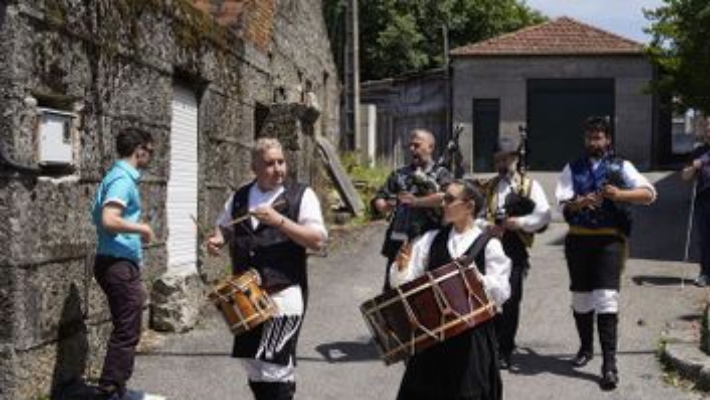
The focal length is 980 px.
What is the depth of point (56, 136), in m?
6.482
